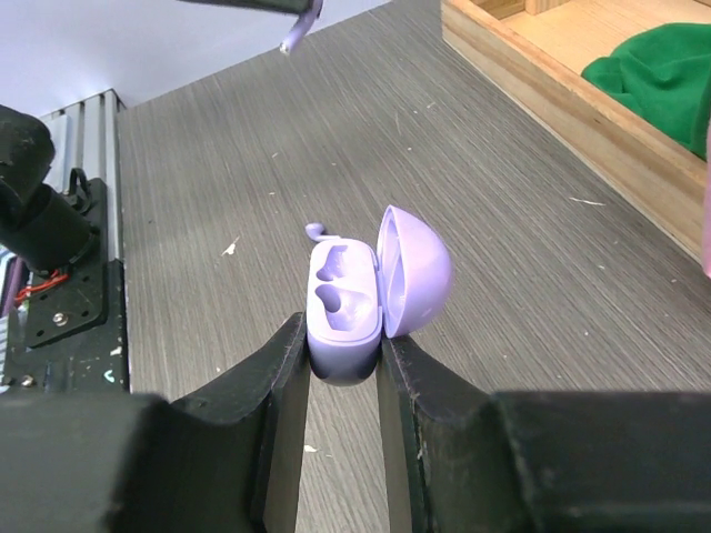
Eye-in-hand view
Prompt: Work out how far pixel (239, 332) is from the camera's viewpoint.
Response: roughly 0.330 m

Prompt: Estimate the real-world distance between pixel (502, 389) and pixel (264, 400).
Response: roughly 0.222 m

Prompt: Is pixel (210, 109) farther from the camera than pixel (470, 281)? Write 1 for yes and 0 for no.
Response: 1

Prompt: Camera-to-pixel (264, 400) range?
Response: roughly 0.078 m

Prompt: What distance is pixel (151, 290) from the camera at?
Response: roughly 0.374 m

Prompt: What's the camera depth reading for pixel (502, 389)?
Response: roughly 0.265 m

